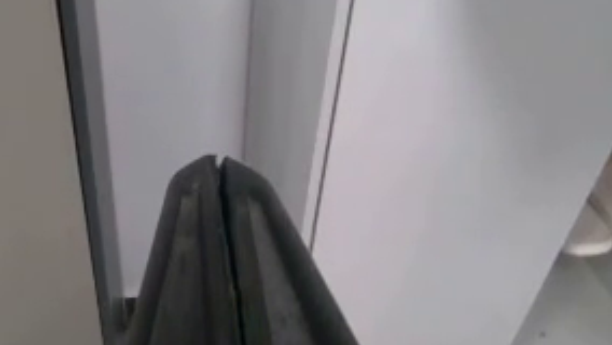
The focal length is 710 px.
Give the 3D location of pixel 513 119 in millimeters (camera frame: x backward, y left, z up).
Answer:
(-556, -147, 37)

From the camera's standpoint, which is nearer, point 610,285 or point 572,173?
point 572,173

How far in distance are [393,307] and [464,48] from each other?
0.895ft

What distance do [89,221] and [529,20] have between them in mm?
339

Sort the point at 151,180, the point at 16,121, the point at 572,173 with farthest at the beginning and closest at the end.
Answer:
the point at 151,180 > the point at 572,173 > the point at 16,121

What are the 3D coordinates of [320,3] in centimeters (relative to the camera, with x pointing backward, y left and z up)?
(-49.6, -0.7, 11.4)

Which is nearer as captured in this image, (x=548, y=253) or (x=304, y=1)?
(x=304, y=1)

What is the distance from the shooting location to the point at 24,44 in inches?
16.76

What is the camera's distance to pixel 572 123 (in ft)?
1.88

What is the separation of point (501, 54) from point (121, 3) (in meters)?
0.37

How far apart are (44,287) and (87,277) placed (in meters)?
0.04

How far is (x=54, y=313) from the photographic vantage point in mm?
587

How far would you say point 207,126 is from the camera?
2.644 ft

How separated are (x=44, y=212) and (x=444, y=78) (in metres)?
0.31

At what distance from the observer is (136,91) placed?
757 mm

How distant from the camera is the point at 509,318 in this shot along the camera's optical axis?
2.382ft

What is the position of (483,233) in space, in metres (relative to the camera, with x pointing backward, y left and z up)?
(-0.634, -0.146, -0.053)

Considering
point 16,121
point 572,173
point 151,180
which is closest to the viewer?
point 16,121

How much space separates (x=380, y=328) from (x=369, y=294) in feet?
0.19

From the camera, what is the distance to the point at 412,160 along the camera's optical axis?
56.1 cm

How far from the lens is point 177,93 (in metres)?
0.77

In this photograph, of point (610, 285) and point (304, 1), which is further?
point (610, 285)

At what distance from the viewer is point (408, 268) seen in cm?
64.5
